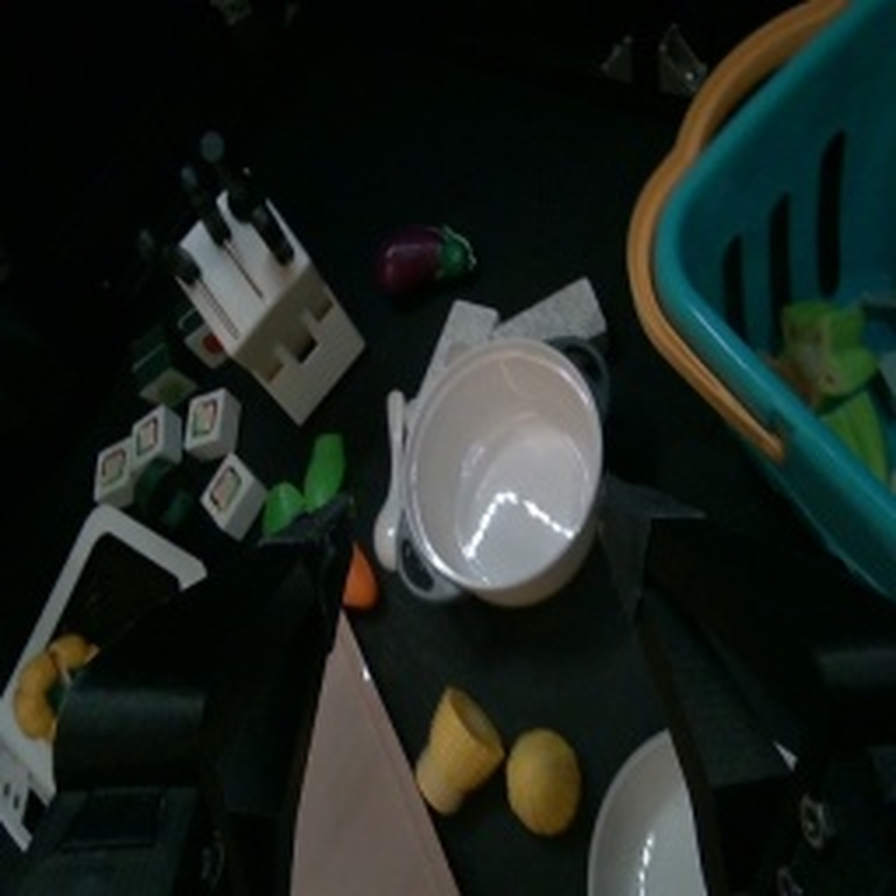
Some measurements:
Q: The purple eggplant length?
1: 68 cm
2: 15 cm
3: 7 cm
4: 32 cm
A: 3
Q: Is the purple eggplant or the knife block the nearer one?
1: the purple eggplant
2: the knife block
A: 2
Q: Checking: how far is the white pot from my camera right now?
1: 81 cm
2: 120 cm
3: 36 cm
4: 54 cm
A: 3
